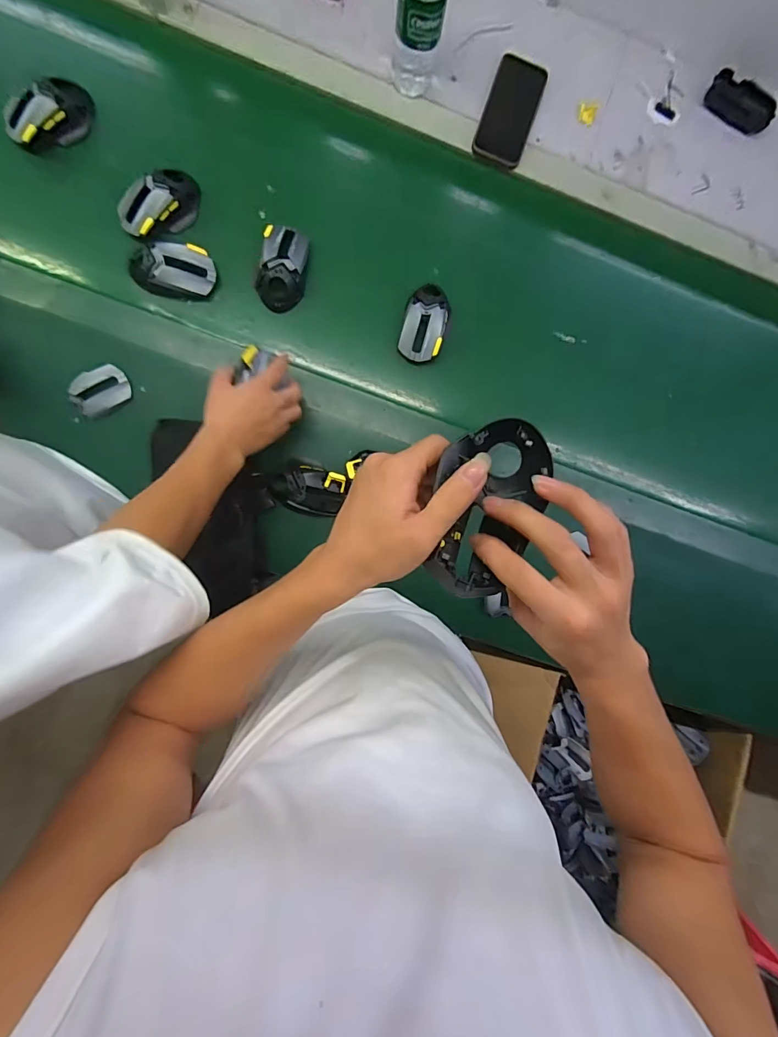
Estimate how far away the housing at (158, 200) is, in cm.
59.8
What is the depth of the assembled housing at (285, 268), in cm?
61.2
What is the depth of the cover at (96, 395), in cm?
60.0
